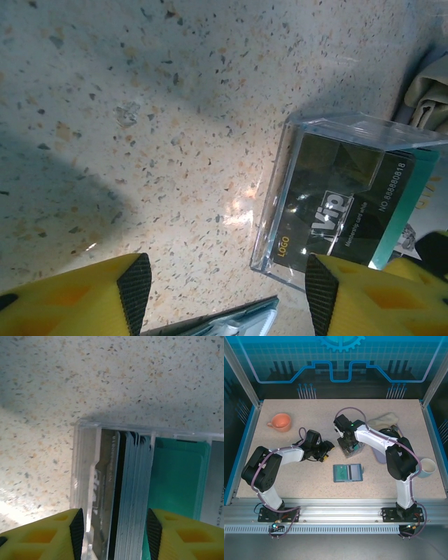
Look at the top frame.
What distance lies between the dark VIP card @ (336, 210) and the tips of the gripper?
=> 3.2 inches
